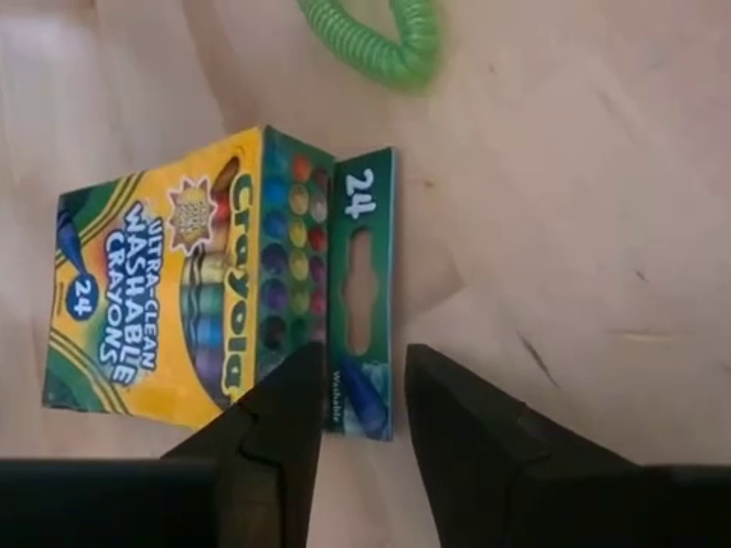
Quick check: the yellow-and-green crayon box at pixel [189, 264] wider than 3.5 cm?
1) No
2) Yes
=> 2)
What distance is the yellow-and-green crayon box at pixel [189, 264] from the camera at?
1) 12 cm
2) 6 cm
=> 1)
